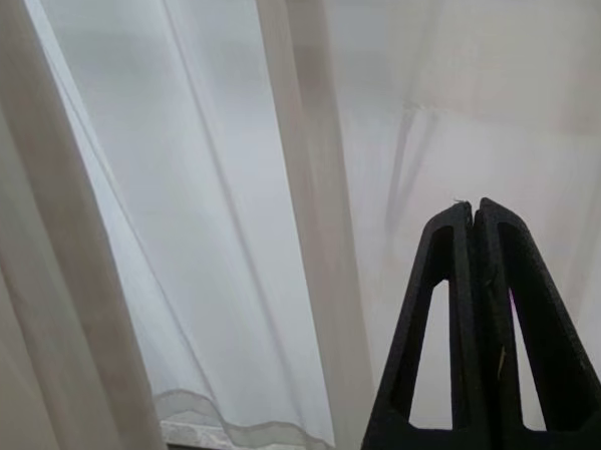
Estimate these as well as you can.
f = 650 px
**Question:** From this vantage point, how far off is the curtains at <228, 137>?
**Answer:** 646mm

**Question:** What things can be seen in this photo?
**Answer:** Pale sheer curtains hang behind a pair of black gripper fingers, with a bit of a light ledge at the bottom left.

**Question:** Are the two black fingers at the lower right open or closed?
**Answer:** Closed, or nearly so

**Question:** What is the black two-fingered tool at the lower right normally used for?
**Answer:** Gripping and picking up objects

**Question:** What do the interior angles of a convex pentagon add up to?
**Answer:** The interior angles of a convex pentagon add up to 540 degrees.

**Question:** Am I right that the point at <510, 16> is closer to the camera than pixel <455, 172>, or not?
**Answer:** Yep

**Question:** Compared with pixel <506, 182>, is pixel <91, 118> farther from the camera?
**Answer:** Yep

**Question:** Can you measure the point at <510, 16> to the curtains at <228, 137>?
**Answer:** 291mm

